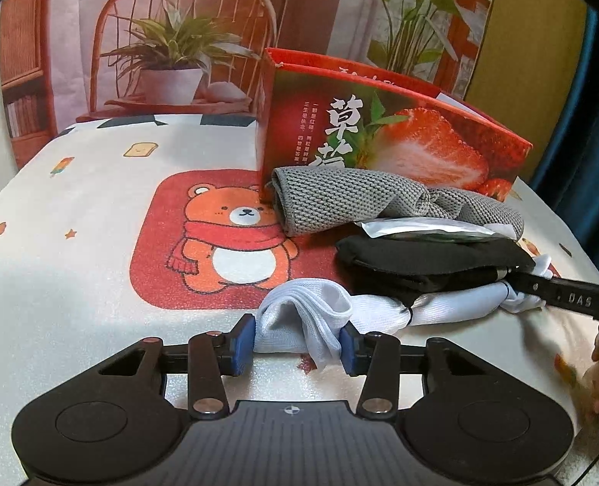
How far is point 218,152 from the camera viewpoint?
0.324 meters

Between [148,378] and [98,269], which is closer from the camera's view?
[148,378]

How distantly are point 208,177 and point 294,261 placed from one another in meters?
0.139

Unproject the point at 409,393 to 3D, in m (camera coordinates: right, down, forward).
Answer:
(0.064, 0.086, 0.140)

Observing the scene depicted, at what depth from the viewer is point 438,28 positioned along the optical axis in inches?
18.17

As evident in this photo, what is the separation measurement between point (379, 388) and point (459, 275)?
153 mm

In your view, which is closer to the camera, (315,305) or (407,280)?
(315,305)

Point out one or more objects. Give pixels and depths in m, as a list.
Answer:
- grey knit cloth (348, 198): 0.215 m
- white cloth (304, 320): 0.135 m
- counter (87, 232): 0.193 m
- red strawberry box (394, 137): 0.226 m
- black folded cloth (432, 263): 0.180 m
- flat silvery packet (424, 229): 0.203 m

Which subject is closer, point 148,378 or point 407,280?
point 148,378

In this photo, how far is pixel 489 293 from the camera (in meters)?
0.187

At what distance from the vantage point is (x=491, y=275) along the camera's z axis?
0.628 ft

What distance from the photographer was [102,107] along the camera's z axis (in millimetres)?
478

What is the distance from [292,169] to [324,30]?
46.3cm

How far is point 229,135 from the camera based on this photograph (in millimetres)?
369

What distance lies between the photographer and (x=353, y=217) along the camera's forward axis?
222 millimetres

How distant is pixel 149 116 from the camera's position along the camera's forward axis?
411 mm

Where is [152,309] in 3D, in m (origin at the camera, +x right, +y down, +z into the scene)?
(-0.091, 0.041, 0.158)

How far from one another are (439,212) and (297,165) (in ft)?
0.451
